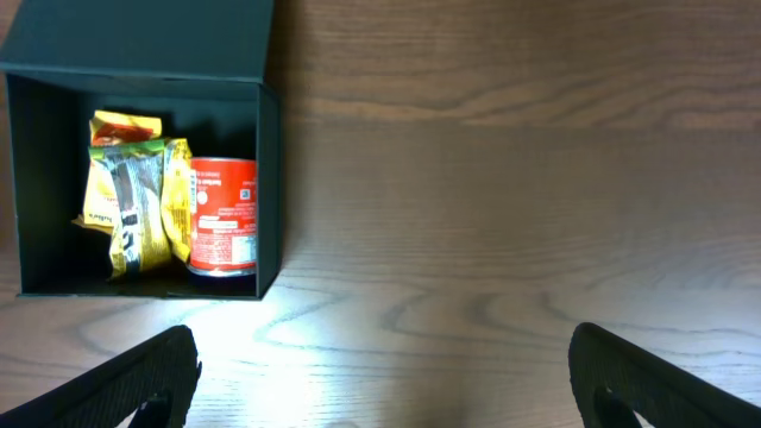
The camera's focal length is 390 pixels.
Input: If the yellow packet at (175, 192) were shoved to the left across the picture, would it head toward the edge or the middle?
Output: the edge
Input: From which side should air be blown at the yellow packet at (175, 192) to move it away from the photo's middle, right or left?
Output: right
